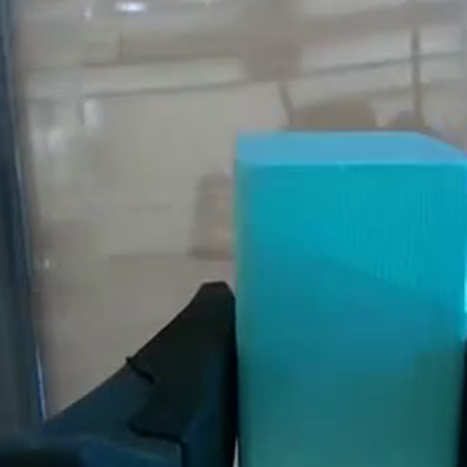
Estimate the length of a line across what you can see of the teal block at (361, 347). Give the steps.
True size: about 2.9 cm
Endpoints: (238, 347), (463, 347)
Size in pixels = 463 - 238 = 225 px
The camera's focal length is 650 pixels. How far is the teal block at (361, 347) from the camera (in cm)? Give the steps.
Distance from the camera = focal length * true size / size in pixels = 650 * 2.9 / 225 = 8.4 cm
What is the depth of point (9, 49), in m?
0.219
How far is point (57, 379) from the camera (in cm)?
22.6
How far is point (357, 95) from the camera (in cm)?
21.3
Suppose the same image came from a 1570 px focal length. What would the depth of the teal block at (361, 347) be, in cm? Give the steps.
Distance from the camera = focal length * true size / size in pixels = 1570 * 2.9 / 225 = 20.2 cm
